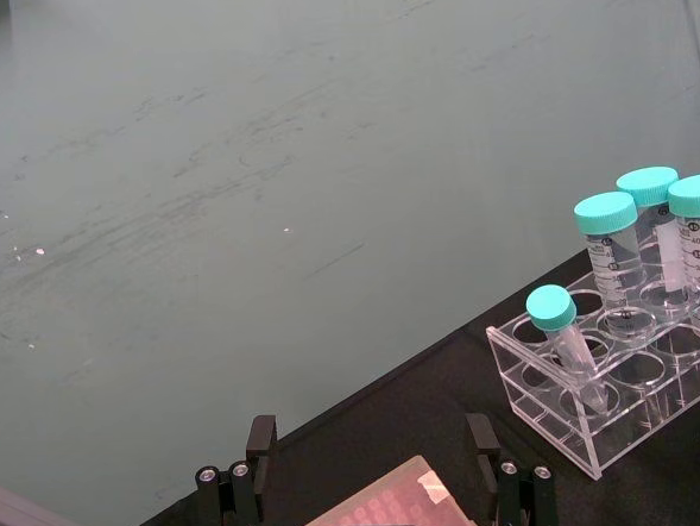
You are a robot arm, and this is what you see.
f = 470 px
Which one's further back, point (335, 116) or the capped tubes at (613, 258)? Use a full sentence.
Given point (335, 116) and the capped tubes at (613, 258), the farther one from the lens is point (335, 116).

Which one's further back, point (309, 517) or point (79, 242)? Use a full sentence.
Given point (309, 517) and point (79, 242), the farther one from the lens is point (79, 242).

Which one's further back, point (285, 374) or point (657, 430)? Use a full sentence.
Given point (285, 374) and point (657, 430), the farther one from the lens is point (285, 374).

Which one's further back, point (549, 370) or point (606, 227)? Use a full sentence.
Given point (549, 370) and point (606, 227), the farther one from the lens is point (549, 370).

